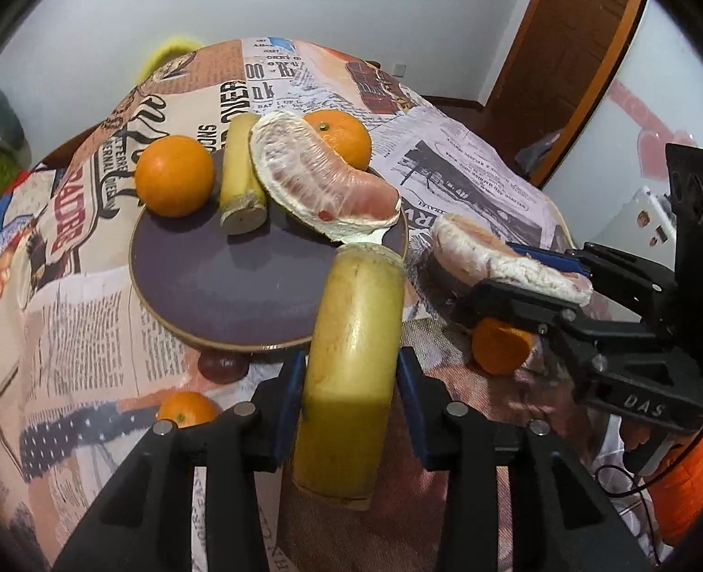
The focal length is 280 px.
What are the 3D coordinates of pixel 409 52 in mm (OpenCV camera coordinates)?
(347, -1407, 1247)

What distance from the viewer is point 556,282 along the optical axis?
107 mm

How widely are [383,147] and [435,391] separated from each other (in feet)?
0.789

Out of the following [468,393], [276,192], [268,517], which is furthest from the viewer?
[276,192]

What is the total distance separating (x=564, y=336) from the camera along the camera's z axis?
8.7cm

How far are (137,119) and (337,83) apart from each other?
0.306m

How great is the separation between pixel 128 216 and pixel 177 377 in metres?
0.143

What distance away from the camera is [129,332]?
0.431 feet

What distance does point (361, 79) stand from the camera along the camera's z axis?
39.7 centimetres

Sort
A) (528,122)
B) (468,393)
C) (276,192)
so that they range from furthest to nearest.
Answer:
(528,122) > (276,192) > (468,393)

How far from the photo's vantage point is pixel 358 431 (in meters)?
0.091

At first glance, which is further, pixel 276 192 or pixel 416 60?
pixel 416 60

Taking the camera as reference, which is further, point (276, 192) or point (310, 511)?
point (276, 192)

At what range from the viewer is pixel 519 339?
0.424 ft

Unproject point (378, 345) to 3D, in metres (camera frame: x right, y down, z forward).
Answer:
(0.010, 0.023, 0.107)

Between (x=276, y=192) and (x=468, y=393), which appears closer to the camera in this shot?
(x=468, y=393)

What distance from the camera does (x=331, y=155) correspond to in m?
0.166

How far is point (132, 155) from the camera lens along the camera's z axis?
0.748 ft

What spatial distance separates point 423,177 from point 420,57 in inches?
68.46

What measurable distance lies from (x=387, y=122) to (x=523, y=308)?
0.291 m

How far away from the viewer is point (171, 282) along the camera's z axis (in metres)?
0.146

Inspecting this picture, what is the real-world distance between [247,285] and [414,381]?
4.49 inches

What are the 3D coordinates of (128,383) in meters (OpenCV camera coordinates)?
(-0.126, 0.056, 0.116)
